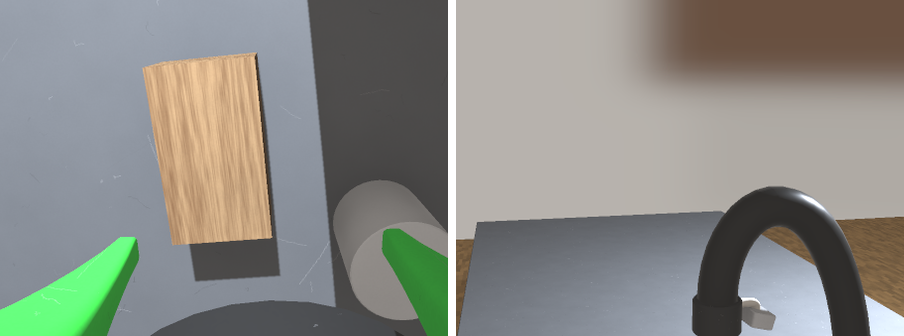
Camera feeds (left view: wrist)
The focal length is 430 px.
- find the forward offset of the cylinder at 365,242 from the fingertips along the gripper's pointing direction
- To be level with the cylinder at 365,242, the gripper must still advance 41 mm.
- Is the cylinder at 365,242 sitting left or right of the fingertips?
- The cylinder at 365,242 is positioned to the gripper's right.
